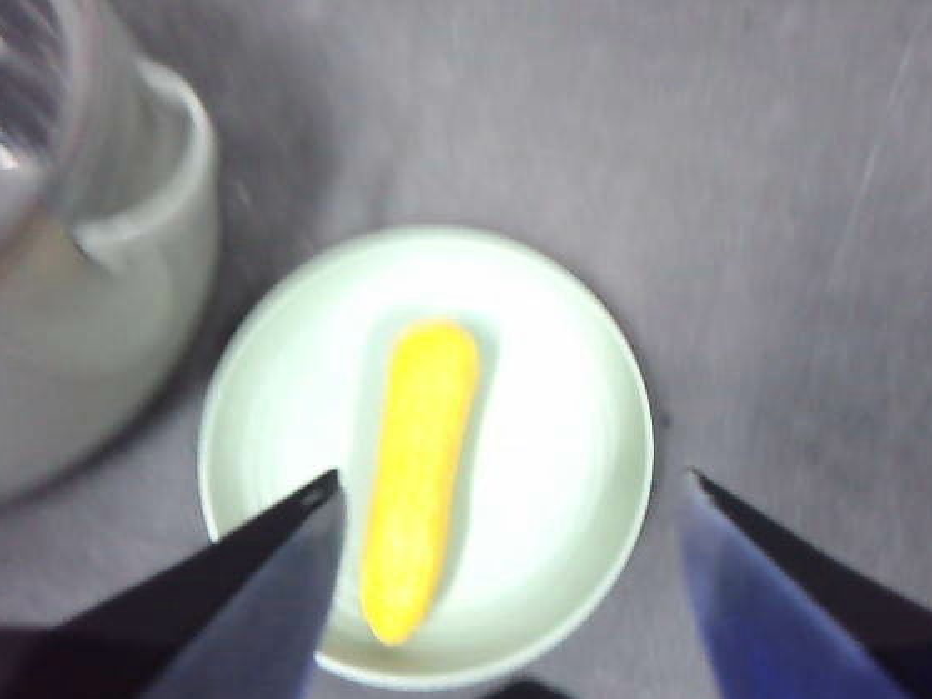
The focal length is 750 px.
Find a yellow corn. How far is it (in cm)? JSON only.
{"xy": [435, 354], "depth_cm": 33.2}
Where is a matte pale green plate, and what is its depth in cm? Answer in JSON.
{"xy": [554, 479], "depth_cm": 35.0}
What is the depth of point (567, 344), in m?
0.366
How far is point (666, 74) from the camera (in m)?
0.437
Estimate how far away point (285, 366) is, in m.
0.358
